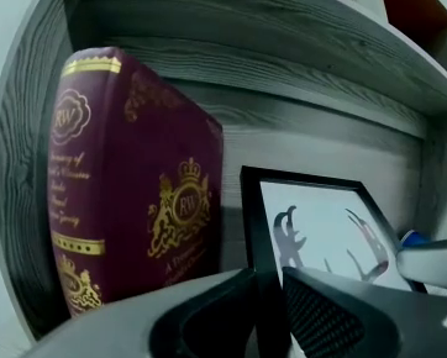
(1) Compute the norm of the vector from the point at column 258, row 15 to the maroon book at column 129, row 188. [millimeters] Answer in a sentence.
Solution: The 3D distance between the point at column 258, row 15 and the maroon book at column 129, row 188 comes to 189 millimeters.
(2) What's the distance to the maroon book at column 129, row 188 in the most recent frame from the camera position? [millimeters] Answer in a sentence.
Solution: From the look of it, the maroon book at column 129, row 188 in the most recent frame is 89 millimeters from the camera.
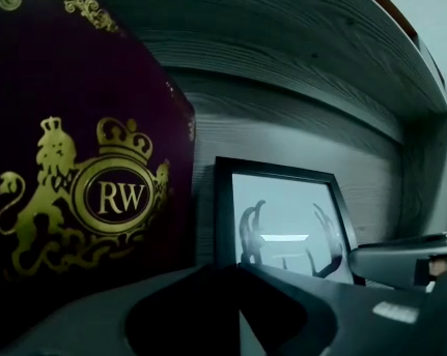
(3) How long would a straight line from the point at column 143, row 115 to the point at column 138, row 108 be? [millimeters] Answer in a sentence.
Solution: The Euclidean distance from the point at column 143, row 115 to the point at column 138, row 108 measures 5 millimeters.
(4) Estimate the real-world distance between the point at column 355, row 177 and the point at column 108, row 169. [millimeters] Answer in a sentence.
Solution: The estimated distance from the point at column 108, row 169 to the point at column 355, row 177 is 286 millimeters.
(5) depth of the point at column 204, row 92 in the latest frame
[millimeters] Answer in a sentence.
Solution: From the lens, the point at column 204, row 92 in the latest frame is about 161 millimeters away.
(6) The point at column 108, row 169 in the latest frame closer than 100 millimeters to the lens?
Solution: Yes
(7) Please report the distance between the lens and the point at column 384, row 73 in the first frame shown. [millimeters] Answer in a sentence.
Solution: From the lens, the point at column 384, row 73 in the first frame shown is about 175 millimeters away.
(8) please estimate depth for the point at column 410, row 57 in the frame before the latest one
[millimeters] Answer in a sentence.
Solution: The image puts the point at column 410, row 57 in the frame before the latest one at a depth of 125 millimeters.
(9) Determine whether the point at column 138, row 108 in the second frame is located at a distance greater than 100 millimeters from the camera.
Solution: No
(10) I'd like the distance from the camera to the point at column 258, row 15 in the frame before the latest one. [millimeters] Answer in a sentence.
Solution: The point at column 258, row 15 in the frame before the latest one is at a depth of 146 millimeters.
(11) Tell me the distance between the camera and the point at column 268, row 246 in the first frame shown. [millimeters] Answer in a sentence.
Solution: The distance from the camera to the point at column 268, row 246 in the first frame shown is 117 millimeters.
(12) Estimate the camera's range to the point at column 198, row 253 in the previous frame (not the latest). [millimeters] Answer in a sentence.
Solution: Relative to the camera, the point at column 198, row 253 in the previous frame (not the latest) sits at a depth of 169 millimeters.
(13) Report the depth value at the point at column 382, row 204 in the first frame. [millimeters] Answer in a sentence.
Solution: The distance between the lens and the point at column 382, row 204 in the first frame is 264 millimeters.
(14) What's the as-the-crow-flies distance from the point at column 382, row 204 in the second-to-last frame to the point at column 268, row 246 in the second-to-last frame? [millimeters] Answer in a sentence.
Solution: Taking depth into account, the point at column 382, row 204 in the second-to-last frame and the point at column 268, row 246 in the second-to-last frame are 298 millimeters apart.
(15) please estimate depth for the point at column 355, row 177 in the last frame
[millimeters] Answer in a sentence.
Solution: The range from the camera to the point at column 355, row 177 in the last frame is 199 millimeters.
